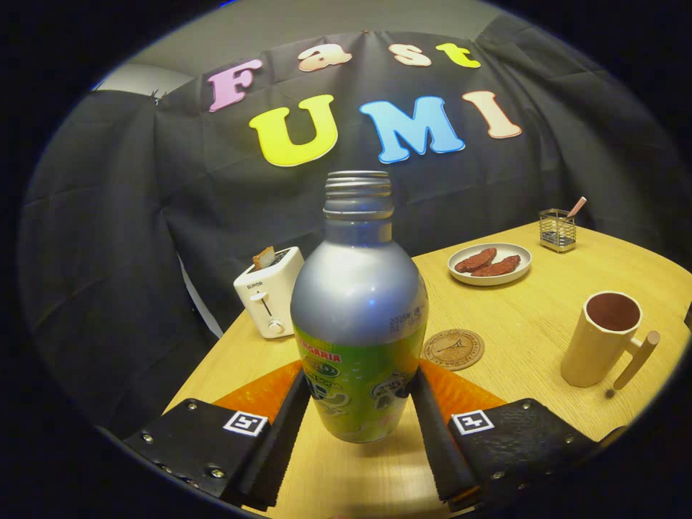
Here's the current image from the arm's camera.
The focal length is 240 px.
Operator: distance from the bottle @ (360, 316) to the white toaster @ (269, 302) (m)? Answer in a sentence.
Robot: The vector from the bottle @ (360, 316) to the white toaster @ (269, 302) has a length of 0.363m.
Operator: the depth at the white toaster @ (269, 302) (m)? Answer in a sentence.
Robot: Looking through the camera, the white toaster @ (269, 302) is about 0.410m away.
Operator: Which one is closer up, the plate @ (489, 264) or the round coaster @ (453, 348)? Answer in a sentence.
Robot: Of the plate @ (489, 264) and the round coaster @ (453, 348), nearest the camera position is the round coaster.
